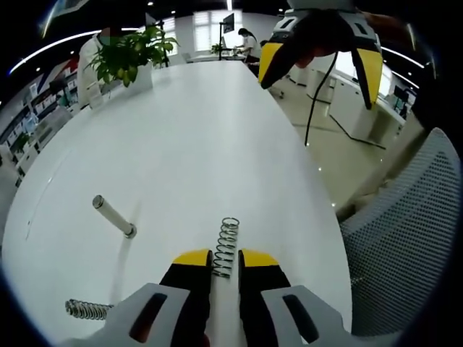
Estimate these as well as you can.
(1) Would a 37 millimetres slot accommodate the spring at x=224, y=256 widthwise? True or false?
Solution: True
